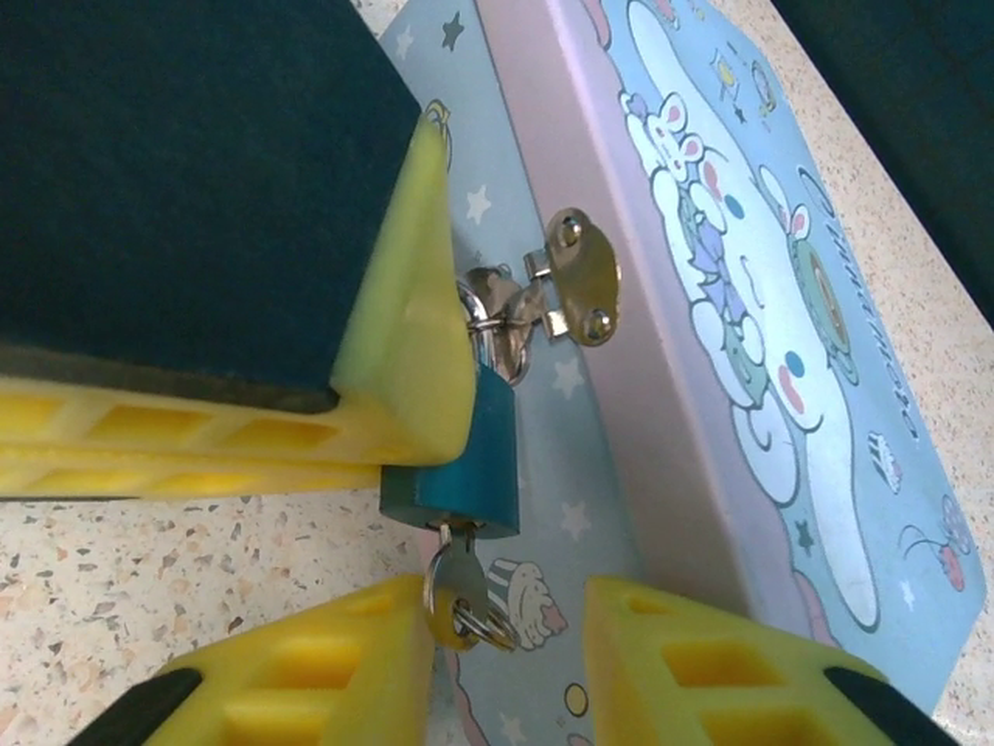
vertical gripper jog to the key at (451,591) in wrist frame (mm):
8 up
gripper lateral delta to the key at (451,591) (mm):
8 left
